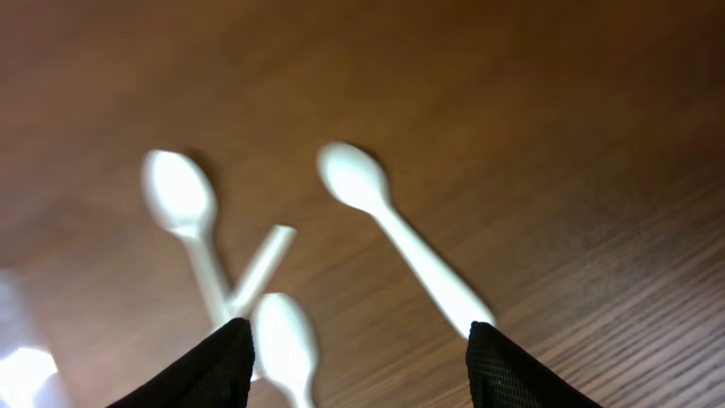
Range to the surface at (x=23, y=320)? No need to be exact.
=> 272 mm
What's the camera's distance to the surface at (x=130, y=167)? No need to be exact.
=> 278 mm
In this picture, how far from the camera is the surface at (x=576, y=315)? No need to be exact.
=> 228 mm
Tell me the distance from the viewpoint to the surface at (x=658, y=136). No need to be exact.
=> 236 mm
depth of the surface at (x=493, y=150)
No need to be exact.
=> 248 mm
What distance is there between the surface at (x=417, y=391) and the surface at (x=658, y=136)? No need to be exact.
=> 227 mm
